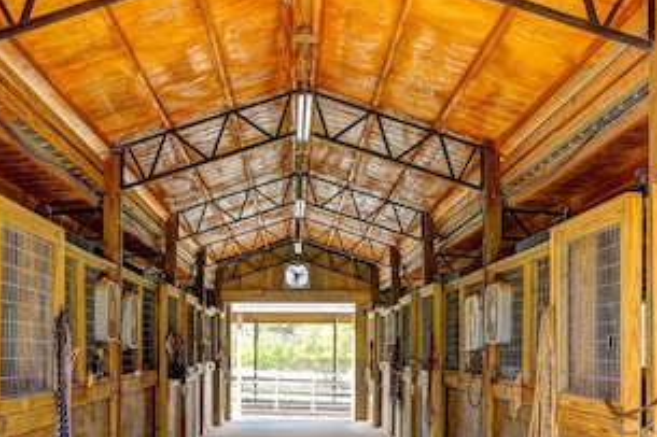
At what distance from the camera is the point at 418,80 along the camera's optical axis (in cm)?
675

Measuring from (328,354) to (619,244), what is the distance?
2774cm

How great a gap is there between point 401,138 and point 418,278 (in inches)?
196

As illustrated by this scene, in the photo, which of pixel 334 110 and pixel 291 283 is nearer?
pixel 334 110

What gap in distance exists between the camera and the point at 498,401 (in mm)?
6617

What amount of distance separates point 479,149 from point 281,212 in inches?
238

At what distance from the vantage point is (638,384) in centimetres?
361

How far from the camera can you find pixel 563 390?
15.1 ft

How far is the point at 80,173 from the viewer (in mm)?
6939

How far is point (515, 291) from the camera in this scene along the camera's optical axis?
6611 millimetres

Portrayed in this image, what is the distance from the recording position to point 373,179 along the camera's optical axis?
34.5ft

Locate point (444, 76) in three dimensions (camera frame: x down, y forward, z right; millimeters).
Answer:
(-1070, 6487, 892)

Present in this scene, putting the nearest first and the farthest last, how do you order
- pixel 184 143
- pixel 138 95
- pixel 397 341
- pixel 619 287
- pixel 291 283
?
pixel 619 287, pixel 138 95, pixel 184 143, pixel 397 341, pixel 291 283

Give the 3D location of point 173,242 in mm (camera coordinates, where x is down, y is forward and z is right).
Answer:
(329, 11037, -2043)

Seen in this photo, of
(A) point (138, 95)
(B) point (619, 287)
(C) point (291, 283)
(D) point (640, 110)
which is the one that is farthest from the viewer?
(C) point (291, 283)

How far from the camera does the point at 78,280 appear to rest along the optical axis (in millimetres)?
5647

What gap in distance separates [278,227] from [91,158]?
7798mm

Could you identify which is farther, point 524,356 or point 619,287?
point 524,356

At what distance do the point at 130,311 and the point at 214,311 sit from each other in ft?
25.3

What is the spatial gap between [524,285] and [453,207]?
408cm

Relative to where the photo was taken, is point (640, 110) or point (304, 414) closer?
point (640, 110)

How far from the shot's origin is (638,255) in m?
3.71

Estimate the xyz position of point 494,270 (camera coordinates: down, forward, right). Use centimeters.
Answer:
(42, 670, 135)
